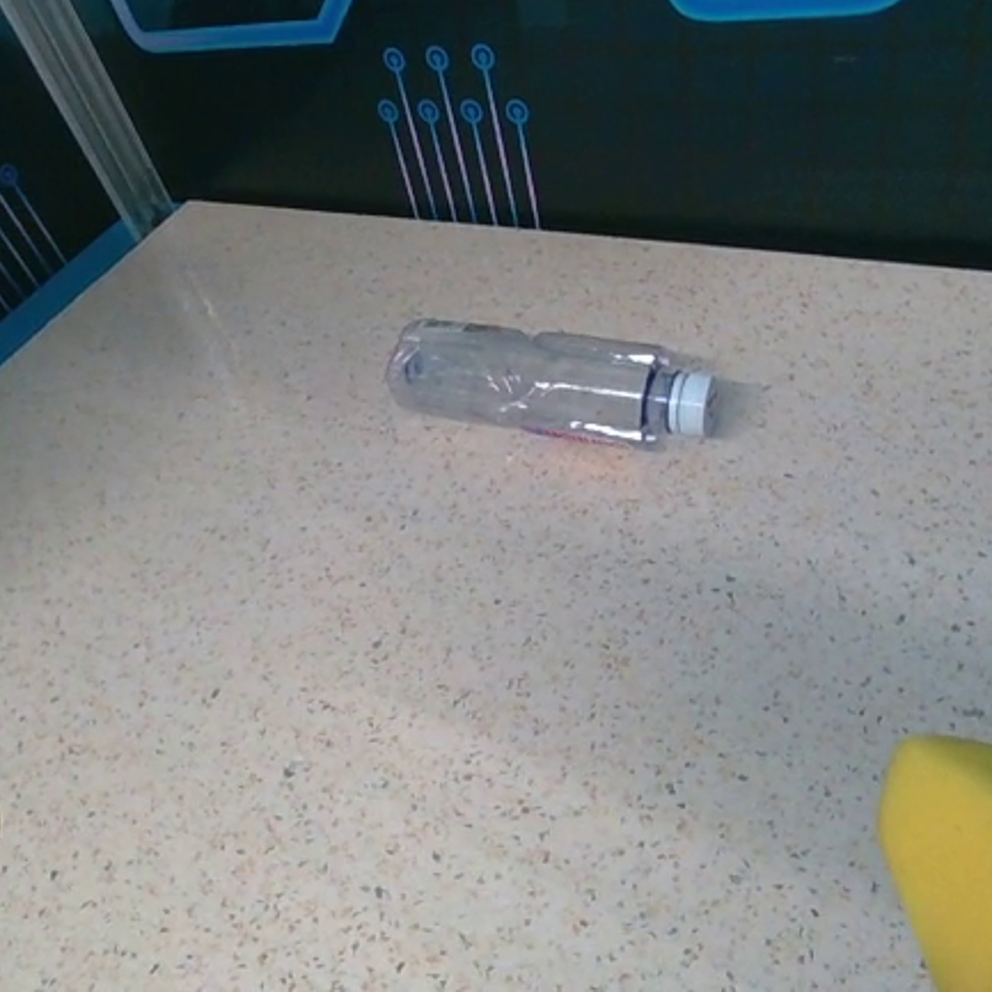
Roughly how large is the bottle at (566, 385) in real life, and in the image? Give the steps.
Physical size ~ 18.4 cm
Edge pixels: (391, 360), (713, 406)
Apparent size = sqrt((713 - 391)**2 + (406 - 360)**2) = 325 px
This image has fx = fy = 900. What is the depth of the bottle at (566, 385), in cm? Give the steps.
Distance from the camera = focal length * physical size / apparent size = 900 * 18.4 / 325 = 51.0 cm
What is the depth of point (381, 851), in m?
0.37
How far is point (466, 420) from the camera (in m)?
0.53
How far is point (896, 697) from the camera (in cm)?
35.7
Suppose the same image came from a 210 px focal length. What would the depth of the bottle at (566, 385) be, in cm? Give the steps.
Distance from the camera = focal length * physical size / apparent size = 210 * 18.4 / 325 = 11.9 cm
